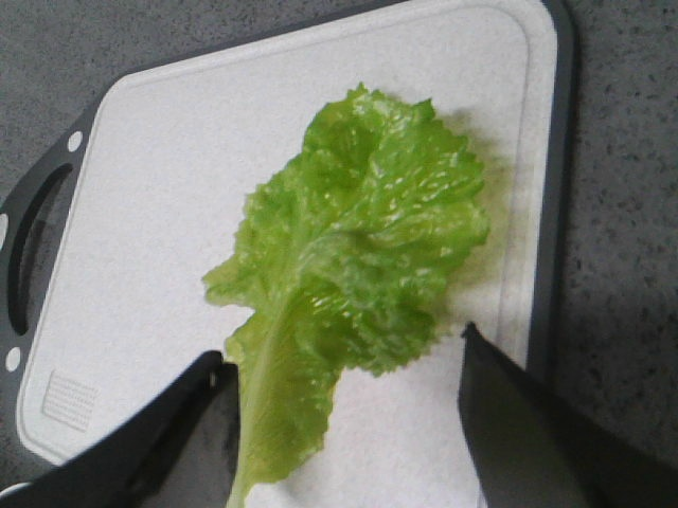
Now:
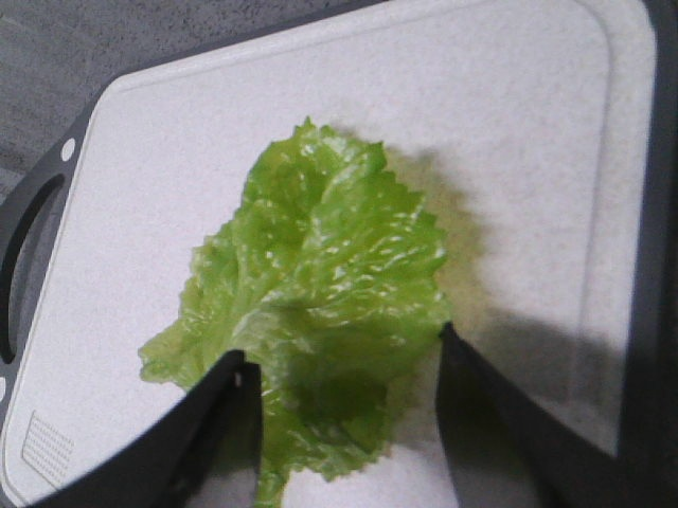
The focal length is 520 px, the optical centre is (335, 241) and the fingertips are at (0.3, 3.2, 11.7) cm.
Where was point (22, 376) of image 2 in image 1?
[38, 343]
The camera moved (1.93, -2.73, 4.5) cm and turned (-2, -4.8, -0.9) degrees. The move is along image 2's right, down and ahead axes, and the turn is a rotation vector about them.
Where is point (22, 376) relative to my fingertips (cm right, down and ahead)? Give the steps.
In image 1: (38, 343)
Lens distortion: small
Without the rotation = (38, 343) rotated by (2, 4.8, 0.9) degrees = (93, 316)
Parallax in x = 93 - 22 = 71 px
Pixels from centre = 93 - 335 = -242 px
Depth = (focal length * move right - pixels from centre * move ahead) / parallax = (520 * 1.93 - (-242) * 4.5) / 71 = (1003.6 - (-1089)) / 71 = 2092.6 / 71 = 29.5 cm
Right of the camera: about -17.6 cm
Down from the camera: about 7.5 cm
From the fingertips = (right, down, depth) - fingertips = (-17.6, 7.5, 29.5) - (0.3, 3.2, 11.7) = (-17.9, 4.3, 17.8) cm
If I closed now, would that point be between the fingertips? no
